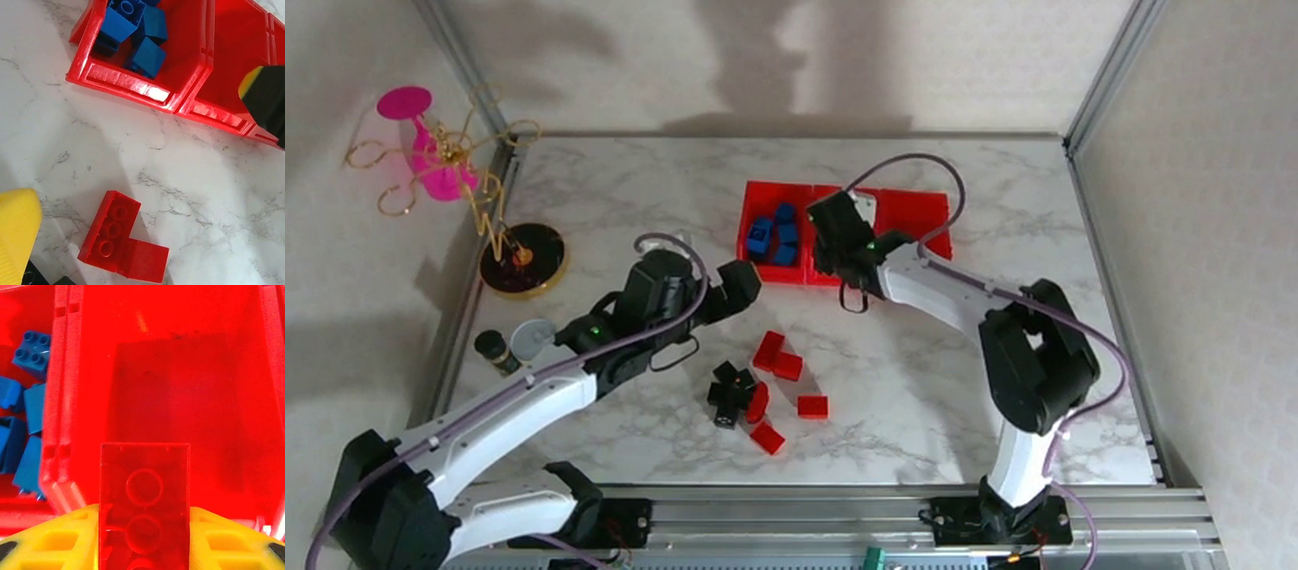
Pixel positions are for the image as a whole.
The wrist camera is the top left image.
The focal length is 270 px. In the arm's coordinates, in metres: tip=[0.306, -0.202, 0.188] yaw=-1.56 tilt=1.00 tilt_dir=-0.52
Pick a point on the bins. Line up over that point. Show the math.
Bins: pixel (127, 82)
Going straight down, the gripper lands at: (46, 201)
Error right in the picture ≈ 0.049 m
Error up in the picture ≈ 0.111 m
Picture right, in the arm's axes = (cos(yaw), sin(yaw)) = (cos(-1.56), sin(-1.56)) = (0.011, -1.000)
Picture up, in the arm's axes = (-sin(yaw), cos(yaw)) = (1.000, 0.011)
Move = error right · picture right + error up · picture up = 0.049 · (0.011, -1.000) + 0.111 · (1.000, 0.011) = (0.112, -0.048) m
Goal = tip + move = (0.306, -0.202) + (0.112, -0.048) = (0.418, -0.250) m
Distance to move = √(0.112² + (-0.048)²) = 0.122 m
Lined up before the move (within 0.02 m)? 0.122 ≥ 0.02, so no
